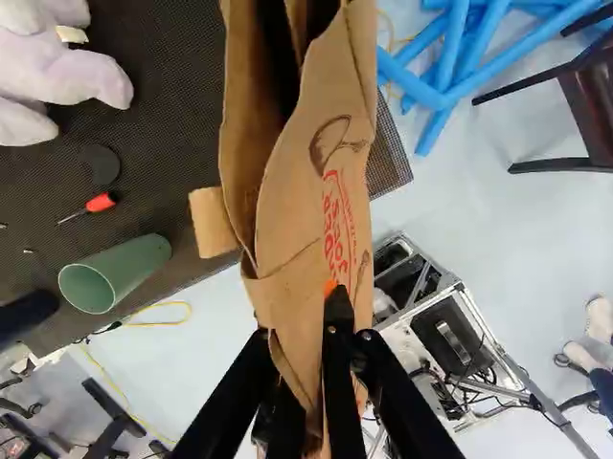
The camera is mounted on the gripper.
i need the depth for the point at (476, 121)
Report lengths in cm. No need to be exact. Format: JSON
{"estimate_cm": 97}
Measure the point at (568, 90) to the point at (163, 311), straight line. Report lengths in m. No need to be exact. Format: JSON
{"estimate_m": 1.93}
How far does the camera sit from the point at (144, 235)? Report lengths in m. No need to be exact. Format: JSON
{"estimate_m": 0.46}
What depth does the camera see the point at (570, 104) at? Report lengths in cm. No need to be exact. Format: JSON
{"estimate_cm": 63}
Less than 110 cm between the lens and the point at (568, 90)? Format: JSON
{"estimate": true}
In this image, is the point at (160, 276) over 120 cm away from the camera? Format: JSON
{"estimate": false}
